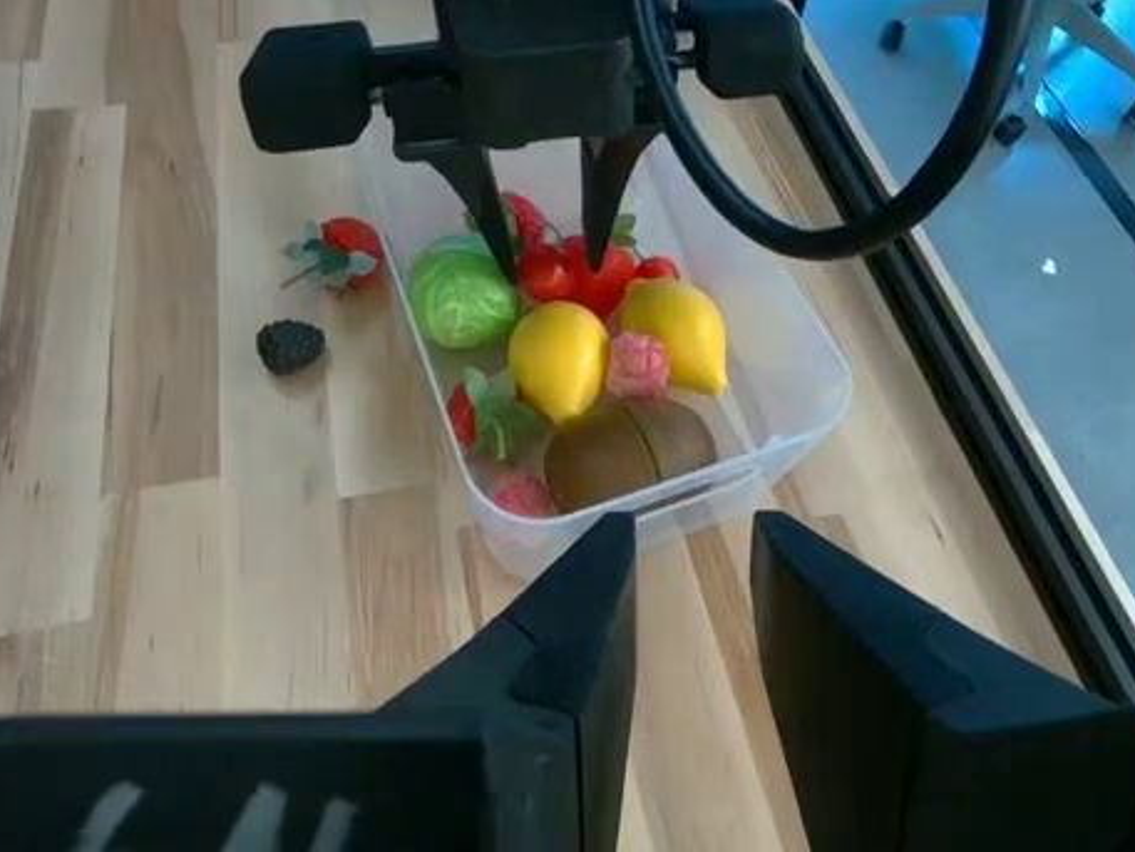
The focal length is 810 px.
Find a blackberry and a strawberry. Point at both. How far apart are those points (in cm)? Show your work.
Blackberry: pixel (294, 341), depth ≈ 33.7 cm
Strawberry: pixel (336, 254), depth ≈ 35.2 cm
Difference in the image plane ≈ 4.1 cm
Depth difference = 35.2 - 33.7 = 1.5 cm
Straight-line distance = √(difference in the image plane² + depth difference²) = √(4.1² + 1.5²) = 4.4 cm
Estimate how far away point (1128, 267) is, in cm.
167.6
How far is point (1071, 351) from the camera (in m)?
1.534
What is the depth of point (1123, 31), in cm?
213.1
